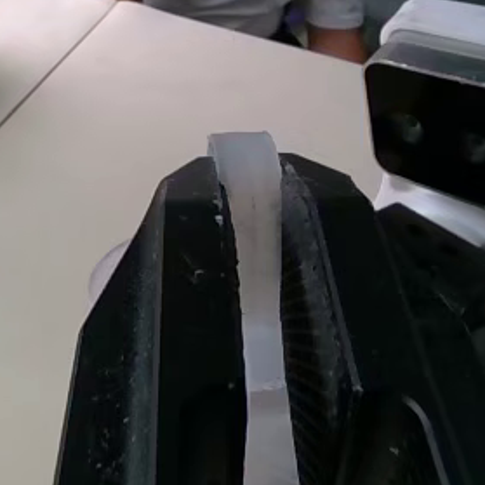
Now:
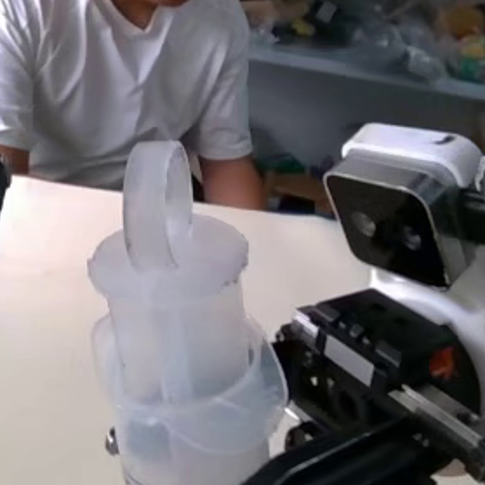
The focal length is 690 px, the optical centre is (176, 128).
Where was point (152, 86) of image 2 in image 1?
out of view
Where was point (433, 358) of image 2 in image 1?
moved
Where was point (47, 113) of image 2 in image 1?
out of view
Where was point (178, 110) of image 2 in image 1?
out of view
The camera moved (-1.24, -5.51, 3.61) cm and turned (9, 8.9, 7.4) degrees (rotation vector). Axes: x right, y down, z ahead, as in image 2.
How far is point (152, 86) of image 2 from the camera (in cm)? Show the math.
In image 1: out of view, so can't triangulate
Depth by eye ≈ 100.1 cm
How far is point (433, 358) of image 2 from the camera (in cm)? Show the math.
In image 1: it moved, so can't triangulate
Depth by eye ≈ 21.1 cm
